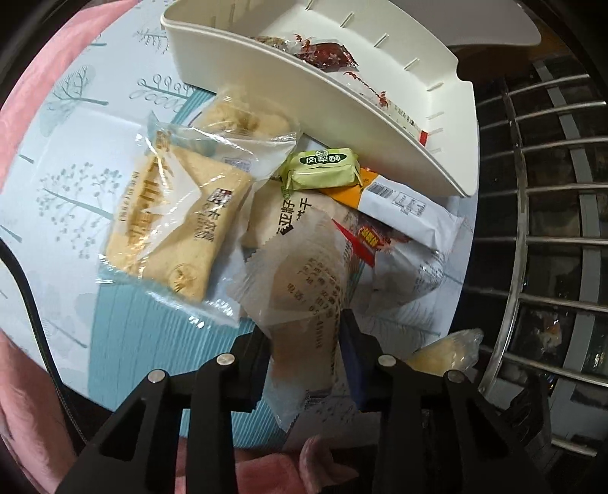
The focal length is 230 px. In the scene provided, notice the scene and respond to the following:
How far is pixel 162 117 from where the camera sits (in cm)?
15.6

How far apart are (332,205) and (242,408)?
0.17 meters

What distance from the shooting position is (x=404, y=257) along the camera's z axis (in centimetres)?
18.4

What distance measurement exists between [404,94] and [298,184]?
24.3 centimetres

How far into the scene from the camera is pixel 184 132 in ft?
0.45

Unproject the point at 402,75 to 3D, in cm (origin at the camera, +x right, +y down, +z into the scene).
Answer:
(15.2, -27.6, 25.3)

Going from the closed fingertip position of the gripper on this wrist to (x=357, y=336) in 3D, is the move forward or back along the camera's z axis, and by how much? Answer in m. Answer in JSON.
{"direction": "back", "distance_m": 0.038}

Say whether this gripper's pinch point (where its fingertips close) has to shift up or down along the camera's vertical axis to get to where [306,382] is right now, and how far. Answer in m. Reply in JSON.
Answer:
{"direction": "down", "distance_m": 0.032}

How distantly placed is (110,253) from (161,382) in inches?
5.22

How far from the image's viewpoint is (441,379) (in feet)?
0.21

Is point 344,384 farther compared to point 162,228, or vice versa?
point 344,384

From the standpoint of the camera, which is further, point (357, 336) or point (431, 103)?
point (431, 103)

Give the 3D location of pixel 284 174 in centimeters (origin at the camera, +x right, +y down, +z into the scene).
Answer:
(-1.4, -6.4, 17.5)

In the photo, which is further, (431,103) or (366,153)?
(431,103)

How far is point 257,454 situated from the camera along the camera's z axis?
7.74 inches

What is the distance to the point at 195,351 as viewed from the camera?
0.574 ft

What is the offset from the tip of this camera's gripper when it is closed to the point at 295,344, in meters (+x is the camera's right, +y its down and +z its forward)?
(-0.004, 0.005, -0.029)

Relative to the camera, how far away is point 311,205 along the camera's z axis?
0.19m

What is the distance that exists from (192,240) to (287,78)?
0.13 meters

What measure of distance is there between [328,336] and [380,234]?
143 mm

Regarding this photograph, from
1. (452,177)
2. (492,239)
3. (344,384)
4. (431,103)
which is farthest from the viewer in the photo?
(492,239)

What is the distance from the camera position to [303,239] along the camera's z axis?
120mm

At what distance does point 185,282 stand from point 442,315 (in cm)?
32.3

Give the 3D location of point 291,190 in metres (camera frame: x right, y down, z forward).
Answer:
(-0.010, -0.053, 0.183)

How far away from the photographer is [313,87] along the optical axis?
13.0cm

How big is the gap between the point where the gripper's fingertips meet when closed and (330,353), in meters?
0.03

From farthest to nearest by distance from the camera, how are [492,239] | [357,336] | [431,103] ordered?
[492,239] → [431,103] → [357,336]
